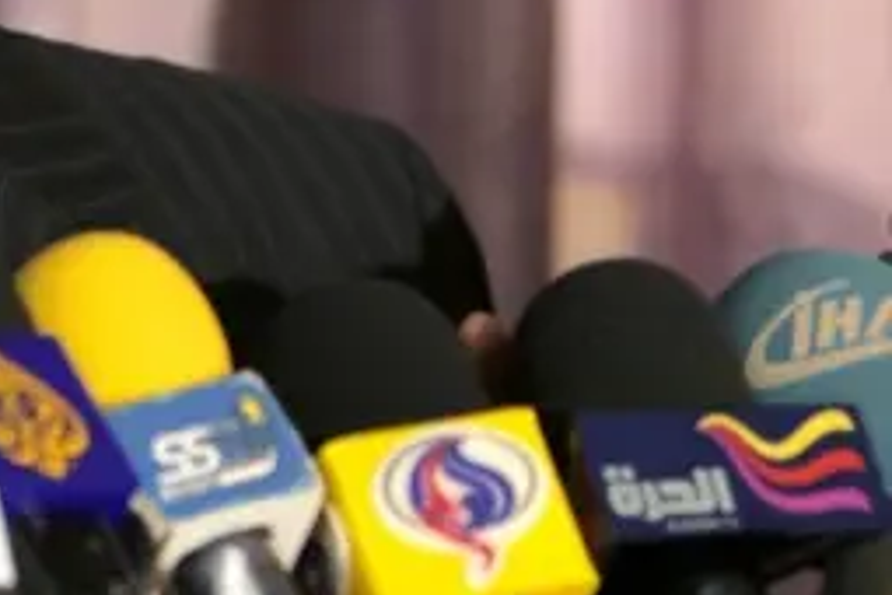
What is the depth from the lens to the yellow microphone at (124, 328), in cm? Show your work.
Edges: (80, 233), (162, 396)
Real size across the line of sight ≈ 4.3 cm
Apparent size = √((162 − 80)² + (396 − 233)²) = 182 px
Focal length ≈ 11770 px
Distance = focal length × real size / apparent size = 11770 × 4.3 / 182 = 278.1 cm
